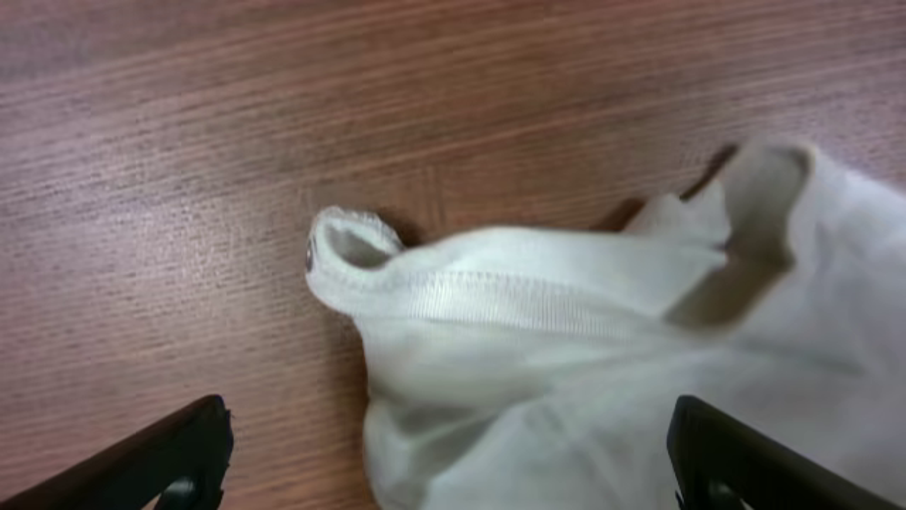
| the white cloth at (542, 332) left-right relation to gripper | right |
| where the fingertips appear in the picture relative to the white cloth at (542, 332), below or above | below |
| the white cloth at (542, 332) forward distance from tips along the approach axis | 1.8 inches |
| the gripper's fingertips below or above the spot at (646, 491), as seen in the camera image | above |
